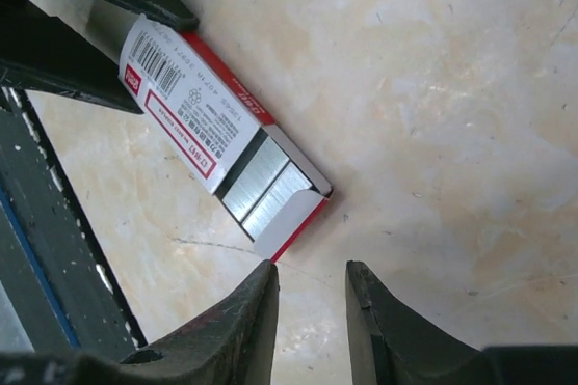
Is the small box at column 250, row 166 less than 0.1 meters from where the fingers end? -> yes
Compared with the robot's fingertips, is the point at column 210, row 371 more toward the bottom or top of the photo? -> bottom
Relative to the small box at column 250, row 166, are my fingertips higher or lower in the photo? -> lower
